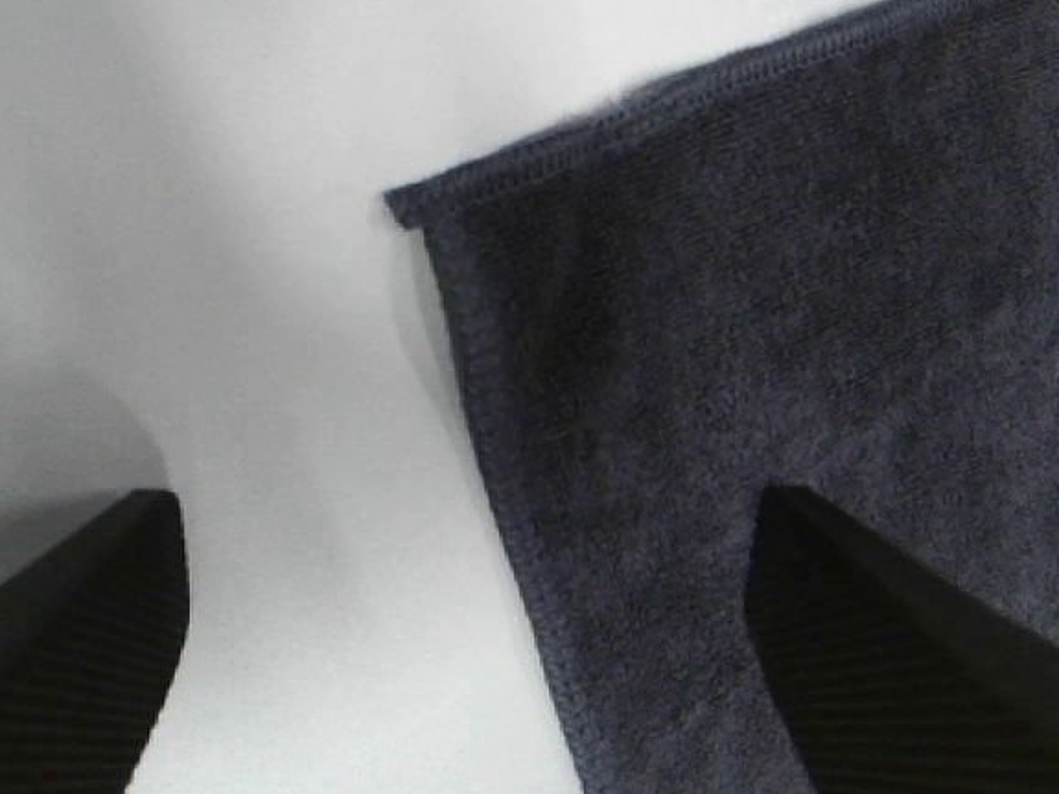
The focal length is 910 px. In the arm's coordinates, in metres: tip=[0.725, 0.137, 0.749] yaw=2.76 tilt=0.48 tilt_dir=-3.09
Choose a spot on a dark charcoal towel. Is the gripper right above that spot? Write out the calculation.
Dark charcoal towel: pixel (757, 273)
Spot straight below the gripper: (400, 496)
Error right in the image ≈ 0.070 m
Error up in the image ≈ 0.033 m
Image right, in the arm's axes = (cos(yaw), sin(yaw)) = (cos(2.76), sin(2.76)) = (-0.928, 0.372)
Image up, in the arm's axes = (-sin(yaw), cos(yaw)) = (-0.372, -0.928)
Move = error right * image right + error up * image up = 0.070 * (-0.928, 0.372) + 0.033 * (-0.372, -0.928) = (-0.077, -0.005) m
New position = tip + move = (0.725, 0.137) + (-0.077, -0.005) = (0.648, 0.132) m
Distance to move = sqrt((-0.077)^2 + (-0.005)^2) = 0.077 m
Lined up (within 0.02 m)? 0.077 >= 0.02, so no
